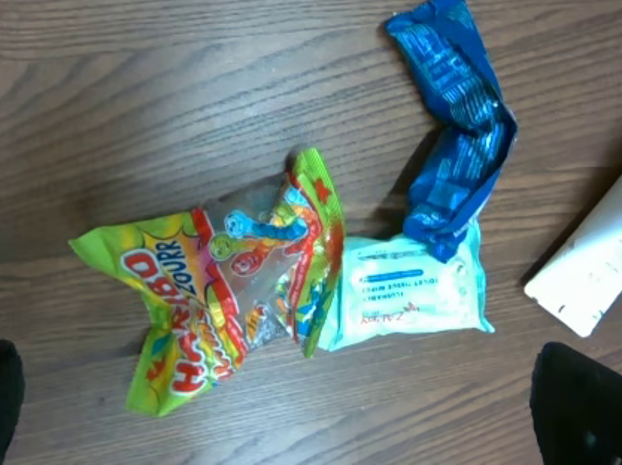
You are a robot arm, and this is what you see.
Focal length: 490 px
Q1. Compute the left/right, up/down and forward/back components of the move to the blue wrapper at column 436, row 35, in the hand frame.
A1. Right by 10.8 centimetres / up by 2.9 centimetres / forward by 26.1 centimetres

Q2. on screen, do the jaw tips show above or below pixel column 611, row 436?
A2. Above

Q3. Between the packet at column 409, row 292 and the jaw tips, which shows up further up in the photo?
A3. The packet at column 409, row 292

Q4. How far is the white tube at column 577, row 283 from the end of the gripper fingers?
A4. 36.6 centimetres

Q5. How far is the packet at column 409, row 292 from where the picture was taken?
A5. 33.2 centimetres

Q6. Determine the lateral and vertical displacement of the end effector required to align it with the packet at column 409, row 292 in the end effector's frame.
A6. Right by 9.5 centimetres / down by 13.2 centimetres

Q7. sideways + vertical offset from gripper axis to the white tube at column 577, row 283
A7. Right by 23.7 centimetres / down by 15.1 centimetres

